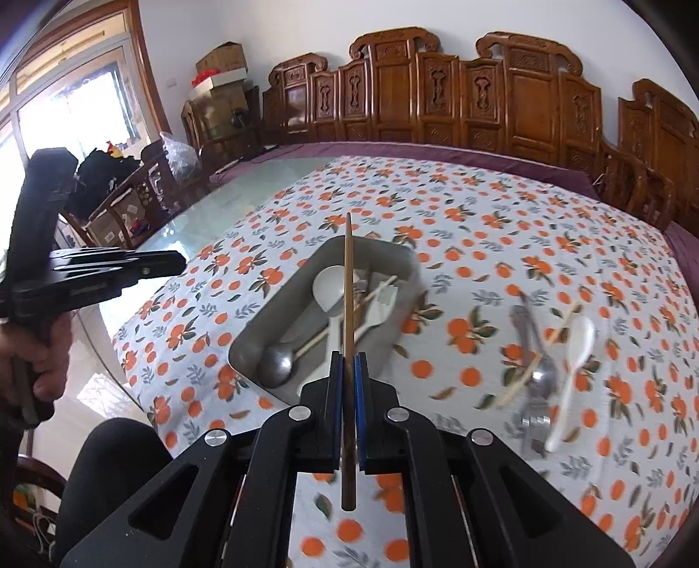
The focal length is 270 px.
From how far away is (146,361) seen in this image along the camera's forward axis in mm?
310

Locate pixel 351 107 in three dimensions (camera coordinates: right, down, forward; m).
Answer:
(0.021, -1.080, 1.279)

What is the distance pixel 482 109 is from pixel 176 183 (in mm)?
1736

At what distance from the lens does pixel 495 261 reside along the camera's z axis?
33.3cm

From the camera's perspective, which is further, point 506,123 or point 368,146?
point 368,146

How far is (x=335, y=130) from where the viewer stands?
4.644 feet

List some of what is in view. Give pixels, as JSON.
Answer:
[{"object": "brown chopstick", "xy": [348, 279]}]

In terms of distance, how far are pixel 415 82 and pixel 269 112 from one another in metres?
1.131

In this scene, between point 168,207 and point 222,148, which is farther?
point 222,148

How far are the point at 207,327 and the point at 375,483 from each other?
0.958ft

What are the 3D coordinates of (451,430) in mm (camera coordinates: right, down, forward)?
(89, 117, 198)

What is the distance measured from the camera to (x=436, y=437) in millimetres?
68

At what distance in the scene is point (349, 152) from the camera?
1188 millimetres

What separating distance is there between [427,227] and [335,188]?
0.278m

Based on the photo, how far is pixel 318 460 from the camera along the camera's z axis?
6.5cm

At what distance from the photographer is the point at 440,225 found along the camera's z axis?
414mm

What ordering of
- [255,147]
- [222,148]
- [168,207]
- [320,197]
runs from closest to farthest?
[320,197]
[168,207]
[222,148]
[255,147]

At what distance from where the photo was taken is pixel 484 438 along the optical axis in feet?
0.208
